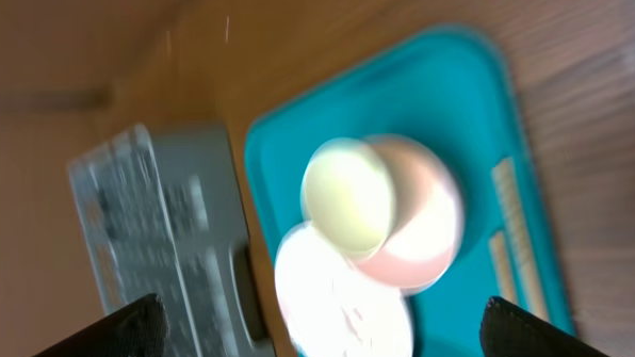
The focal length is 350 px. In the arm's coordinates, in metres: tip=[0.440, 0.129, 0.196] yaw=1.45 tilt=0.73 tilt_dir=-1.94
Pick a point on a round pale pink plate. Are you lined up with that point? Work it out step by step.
Round pale pink plate: at (344, 312)
Going straight down, the gripper lands at: (510, 183)
Gap right in the image ≈ -0.141 m
Gap up in the image ≈ -0.168 m
Image right, in the arm's axes = (cos(yaw), sin(yaw)) = (cos(1.45), sin(1.45)) = (0.121, 0.993)
Image up, in the arm's axes = (-sin(yaw), cos(yaw)) = (-0.993, 0.121)
Move = gap right · image right + gap up · image up = -0.141 · (0.121, 0.993) + (-0.168) · (-0.993, 0.121) = (0.150, -0.160) m
New position = tip + move = (0.440, 0.129) + (0.150, -0.160) = (0.590, -0.031) m
Distance to move = √(0.150² + (-0.160)²) = 0.219 m
Lined up (within 0.02 m)? 0.219 ≥ 0.02, so no
